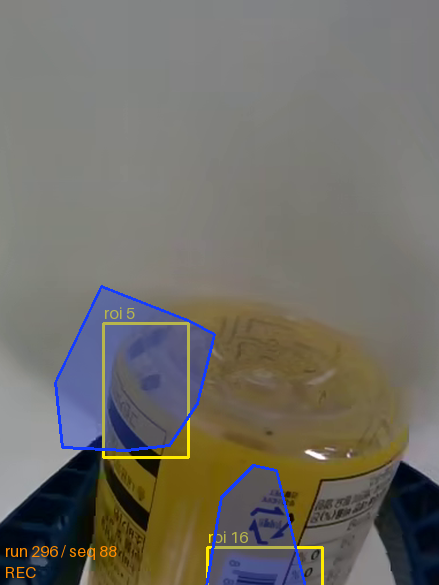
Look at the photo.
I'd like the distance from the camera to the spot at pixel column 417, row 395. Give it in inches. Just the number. 4.9
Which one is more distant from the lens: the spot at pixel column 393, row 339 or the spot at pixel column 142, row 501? spot at pixel column 393, row 339
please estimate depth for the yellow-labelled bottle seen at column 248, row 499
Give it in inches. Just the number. 2.8
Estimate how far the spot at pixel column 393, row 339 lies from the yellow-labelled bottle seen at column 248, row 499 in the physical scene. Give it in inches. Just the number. 2.7
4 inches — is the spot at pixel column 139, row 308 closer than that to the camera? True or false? false
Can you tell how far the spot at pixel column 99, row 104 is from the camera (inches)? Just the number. 4.6
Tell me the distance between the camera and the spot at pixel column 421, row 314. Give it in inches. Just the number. 4.6
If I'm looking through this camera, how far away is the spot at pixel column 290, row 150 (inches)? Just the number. 4.4
